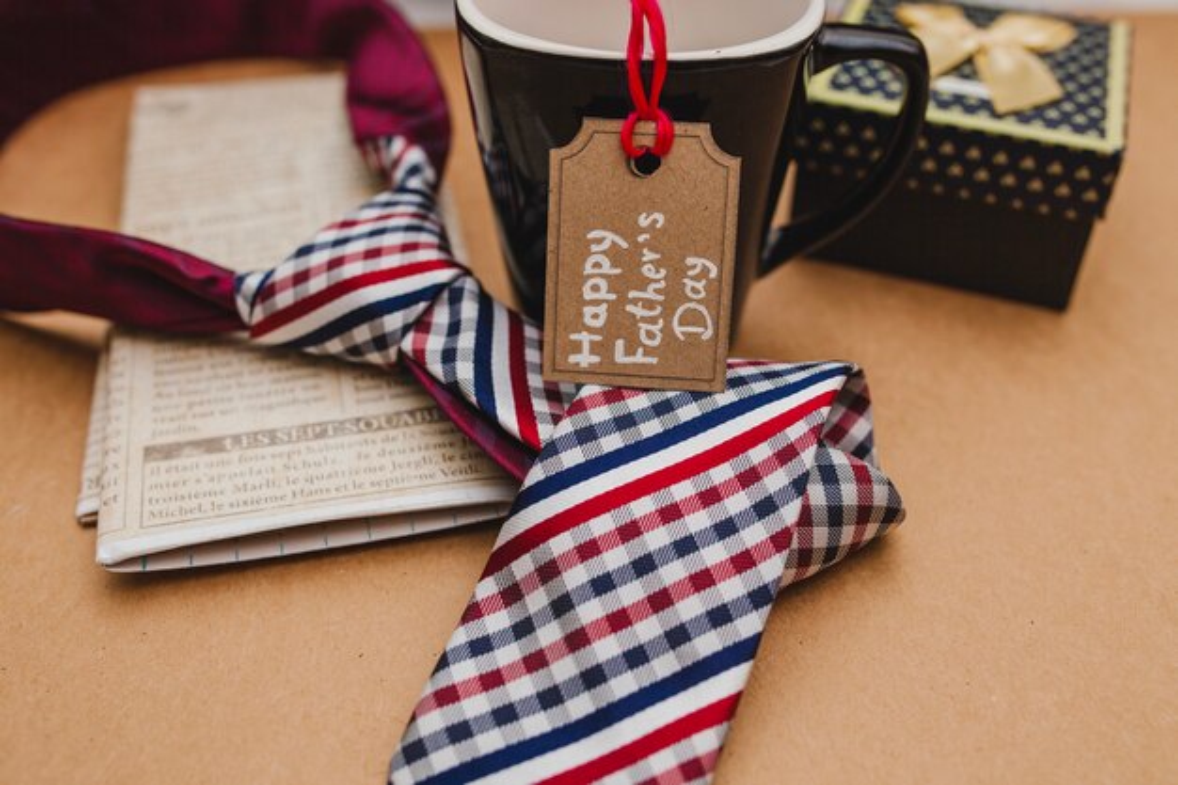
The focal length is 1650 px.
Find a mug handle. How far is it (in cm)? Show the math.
Location: (894, 153)
Endpoints: (768, 272), (898, 31)
Size in the image = sqrt((898 - 768)^2 + (272 - 31)^2) = 274 px
Real size: about 7.2 cm
Distance = focal length * real size / size in the image = 1650 * 7.2 / 274 = 43.4 cm
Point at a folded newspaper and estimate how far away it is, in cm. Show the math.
Location: (243, 400)
Endpoints: (217, 87), (285, 554)
Size in the image = sqrt((285 - 217)^2 + (554 - 87)^2) = 472 px
Real size: about 12.7 cm
Distance = focal length * real size / size in the image = 1650 * 12.7 / 472 = 44.4 cm
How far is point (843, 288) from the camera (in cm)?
50.1
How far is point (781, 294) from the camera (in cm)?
49.9
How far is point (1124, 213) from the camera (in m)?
0.525
